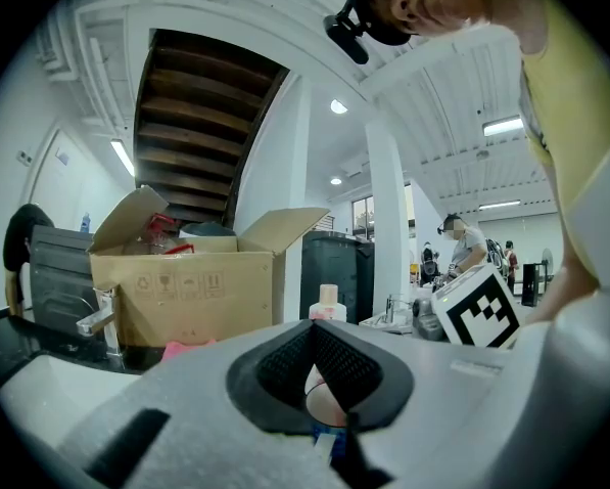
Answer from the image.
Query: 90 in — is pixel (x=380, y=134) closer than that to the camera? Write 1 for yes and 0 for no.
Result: 1
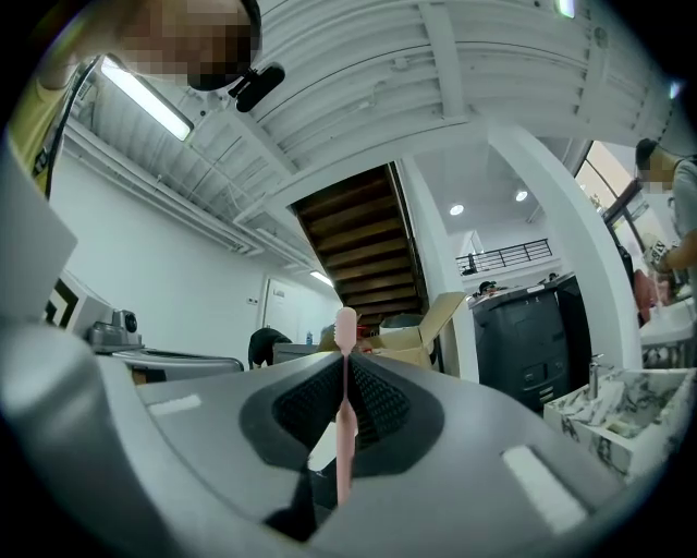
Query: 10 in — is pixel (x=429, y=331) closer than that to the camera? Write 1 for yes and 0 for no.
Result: 0
